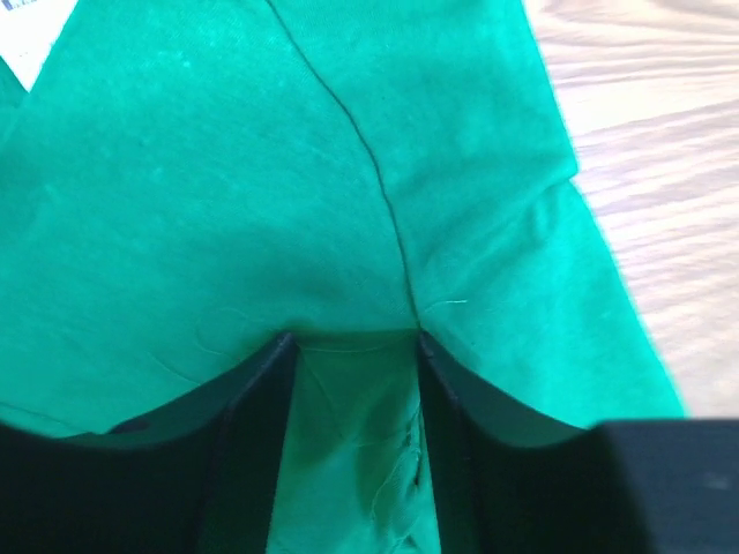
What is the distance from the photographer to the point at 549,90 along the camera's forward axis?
15.8 centimetres

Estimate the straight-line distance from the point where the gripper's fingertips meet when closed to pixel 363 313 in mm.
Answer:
9

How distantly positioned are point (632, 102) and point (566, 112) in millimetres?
32

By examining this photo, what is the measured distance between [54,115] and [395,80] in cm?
9.7

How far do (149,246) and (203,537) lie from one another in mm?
89

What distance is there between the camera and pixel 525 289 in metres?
0.165

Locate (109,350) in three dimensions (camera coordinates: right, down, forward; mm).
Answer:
(-80, 20, 136)

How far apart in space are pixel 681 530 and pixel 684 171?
20.3 cm

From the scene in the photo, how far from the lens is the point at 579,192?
169 millimetres

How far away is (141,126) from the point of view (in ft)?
0.416

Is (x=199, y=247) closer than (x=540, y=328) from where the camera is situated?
Yes

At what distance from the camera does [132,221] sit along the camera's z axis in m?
0.131

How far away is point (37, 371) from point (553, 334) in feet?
0.569

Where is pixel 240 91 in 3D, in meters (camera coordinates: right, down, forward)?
(-0.039, -0.056, 0.132)

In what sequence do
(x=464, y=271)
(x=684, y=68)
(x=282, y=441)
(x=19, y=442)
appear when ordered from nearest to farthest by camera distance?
1. (x=19, y=442)
2. (x=282, y=441)
3. (x=464, y=271)
4. (x=684, y=68)

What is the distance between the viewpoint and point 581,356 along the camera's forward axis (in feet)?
0.583

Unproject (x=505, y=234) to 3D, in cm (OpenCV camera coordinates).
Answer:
(4.7, -1.7, 16.0)

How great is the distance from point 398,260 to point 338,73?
0.061 m

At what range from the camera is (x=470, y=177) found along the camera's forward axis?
15.3cm

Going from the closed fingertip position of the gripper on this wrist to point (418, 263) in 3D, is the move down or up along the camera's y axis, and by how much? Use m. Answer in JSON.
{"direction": "up", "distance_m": 0.025}

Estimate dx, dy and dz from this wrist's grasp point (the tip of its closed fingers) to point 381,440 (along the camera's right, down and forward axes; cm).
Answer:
(1.0, 3.7, 1.0)

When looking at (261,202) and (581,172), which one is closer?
(261,202)

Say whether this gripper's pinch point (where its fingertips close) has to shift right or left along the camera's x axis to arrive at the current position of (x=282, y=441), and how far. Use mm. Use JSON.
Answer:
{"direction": "left", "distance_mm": 19}

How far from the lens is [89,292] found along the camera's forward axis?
0.132 metres

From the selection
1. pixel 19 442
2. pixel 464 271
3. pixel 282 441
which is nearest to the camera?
pixel 19 442

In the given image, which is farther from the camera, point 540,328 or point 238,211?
point 540,328

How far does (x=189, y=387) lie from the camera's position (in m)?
0.143
